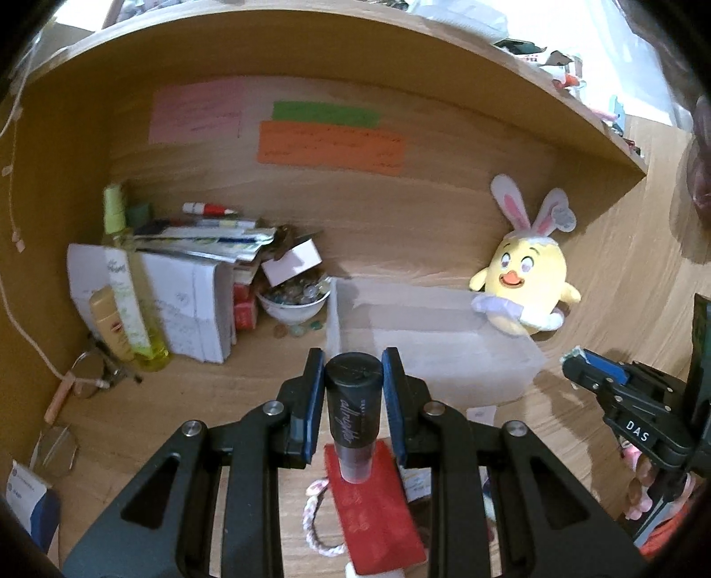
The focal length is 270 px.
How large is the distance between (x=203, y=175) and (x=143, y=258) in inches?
6.62

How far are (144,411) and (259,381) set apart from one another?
145 millimetres

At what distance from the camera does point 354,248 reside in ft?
1.42

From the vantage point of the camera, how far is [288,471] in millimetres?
203

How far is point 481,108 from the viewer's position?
0.992ft

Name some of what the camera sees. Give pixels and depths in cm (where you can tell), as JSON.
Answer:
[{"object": "red box", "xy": [377, 512], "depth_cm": 15.4}, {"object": "black-capped lip gloss tube", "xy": [354, 412], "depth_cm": 10.6}, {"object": "braided cord", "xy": [308, 520]}, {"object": "clear plastic bin", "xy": [427, 352]}]

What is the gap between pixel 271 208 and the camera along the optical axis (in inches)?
14.71

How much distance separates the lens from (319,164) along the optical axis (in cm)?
35.5

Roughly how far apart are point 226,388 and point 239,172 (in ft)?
0.94

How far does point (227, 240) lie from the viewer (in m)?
0.28

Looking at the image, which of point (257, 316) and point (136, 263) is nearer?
point (136, 263)

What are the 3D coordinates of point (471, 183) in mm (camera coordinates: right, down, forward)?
(195, -177, 406)

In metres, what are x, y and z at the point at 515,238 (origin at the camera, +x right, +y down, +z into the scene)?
(0.269, -0.084, 0.398)

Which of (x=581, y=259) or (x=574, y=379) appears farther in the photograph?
(x=581, y=259)

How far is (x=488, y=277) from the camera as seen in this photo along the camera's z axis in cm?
45.2

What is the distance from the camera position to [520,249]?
38.4cm

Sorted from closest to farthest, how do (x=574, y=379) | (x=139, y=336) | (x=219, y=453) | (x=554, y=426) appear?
(x=219, y=453)
(x=574, y=379)
(x=139, y=336)
(x=554, y=426)

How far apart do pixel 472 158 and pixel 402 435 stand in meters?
0.44
